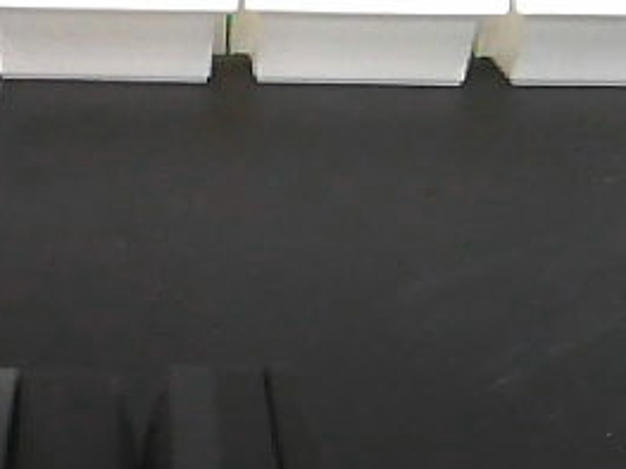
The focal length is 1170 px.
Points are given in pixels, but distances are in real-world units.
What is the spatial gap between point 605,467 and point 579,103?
34.5cm

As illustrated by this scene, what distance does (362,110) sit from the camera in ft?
2.24

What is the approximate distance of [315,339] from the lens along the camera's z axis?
18.53 inches

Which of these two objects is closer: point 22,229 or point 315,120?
point 22,229

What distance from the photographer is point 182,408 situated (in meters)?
0.10

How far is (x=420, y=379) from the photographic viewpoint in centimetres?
45.3

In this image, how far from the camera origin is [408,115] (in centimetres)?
68.5

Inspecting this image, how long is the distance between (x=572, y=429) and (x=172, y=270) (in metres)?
0.17

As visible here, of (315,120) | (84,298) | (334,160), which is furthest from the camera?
(315,120)

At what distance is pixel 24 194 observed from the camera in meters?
0.56

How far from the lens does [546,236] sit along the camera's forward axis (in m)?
0.57

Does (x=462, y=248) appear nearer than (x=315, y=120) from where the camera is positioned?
Yes

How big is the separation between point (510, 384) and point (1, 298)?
0.20 m

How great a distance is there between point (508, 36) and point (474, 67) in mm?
33

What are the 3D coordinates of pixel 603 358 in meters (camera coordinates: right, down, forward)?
(0.109, 0.047, 0.480)

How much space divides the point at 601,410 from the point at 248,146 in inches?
9.82

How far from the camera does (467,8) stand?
0.69 meters

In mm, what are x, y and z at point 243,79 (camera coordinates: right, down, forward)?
(-41, -94, 716)

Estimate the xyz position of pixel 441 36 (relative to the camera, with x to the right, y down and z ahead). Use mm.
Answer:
(75, -117, 709)

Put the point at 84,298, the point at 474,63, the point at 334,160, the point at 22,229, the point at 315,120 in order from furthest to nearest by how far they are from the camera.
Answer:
1. the point at 474,63
2. the point at 315,120
3. the point at 334,160
4. the point at 22,229
5. the point at 84,298

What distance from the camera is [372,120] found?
0.67 meters

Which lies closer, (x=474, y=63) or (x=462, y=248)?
(x=462, y=248)

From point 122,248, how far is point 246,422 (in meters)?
0.42
